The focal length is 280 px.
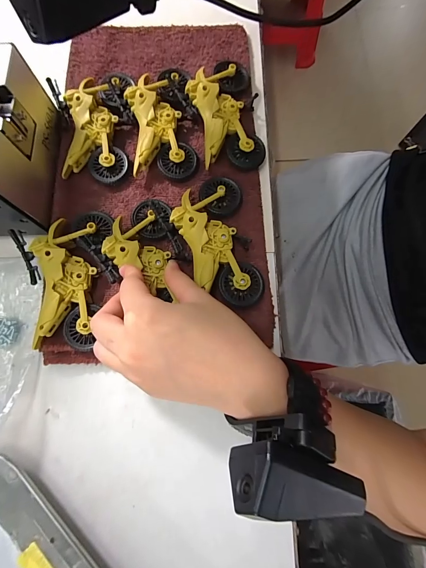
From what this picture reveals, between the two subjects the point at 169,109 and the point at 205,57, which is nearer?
the point at 169,109

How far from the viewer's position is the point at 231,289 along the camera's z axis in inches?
9.16

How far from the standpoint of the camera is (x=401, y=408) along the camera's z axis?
59.8 cm

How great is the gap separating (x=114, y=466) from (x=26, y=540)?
0.258 ft

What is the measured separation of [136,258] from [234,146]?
14.3 centimetres

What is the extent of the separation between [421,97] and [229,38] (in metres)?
1.12

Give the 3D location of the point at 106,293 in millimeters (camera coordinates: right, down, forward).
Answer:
(-94, 8, 243)

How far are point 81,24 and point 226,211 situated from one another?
15.6 centimetres

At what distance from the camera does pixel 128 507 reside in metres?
0.21

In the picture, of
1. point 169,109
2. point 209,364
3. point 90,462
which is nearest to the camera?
point 209,364

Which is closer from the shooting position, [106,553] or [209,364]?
[209,364]

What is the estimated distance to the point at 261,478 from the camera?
0.412 ft

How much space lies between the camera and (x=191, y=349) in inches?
6.33

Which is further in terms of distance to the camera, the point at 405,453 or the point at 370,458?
the point at 405,453

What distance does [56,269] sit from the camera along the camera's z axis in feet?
0.75

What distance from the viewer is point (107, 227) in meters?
0.25

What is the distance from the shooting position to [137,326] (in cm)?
15.9

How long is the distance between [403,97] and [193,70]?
114.4 centimetres

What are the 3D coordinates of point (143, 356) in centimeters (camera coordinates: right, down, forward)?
(-4.1, 4.3, 16.4)

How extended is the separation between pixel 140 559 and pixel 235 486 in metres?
0.13

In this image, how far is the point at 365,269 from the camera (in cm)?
35.9

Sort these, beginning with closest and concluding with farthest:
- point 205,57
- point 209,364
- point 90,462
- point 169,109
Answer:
point 209,364 → point 90,462 → point 169,109 → point 205,57

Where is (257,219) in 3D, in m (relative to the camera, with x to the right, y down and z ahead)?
(0.040, -0.059, 0.253)
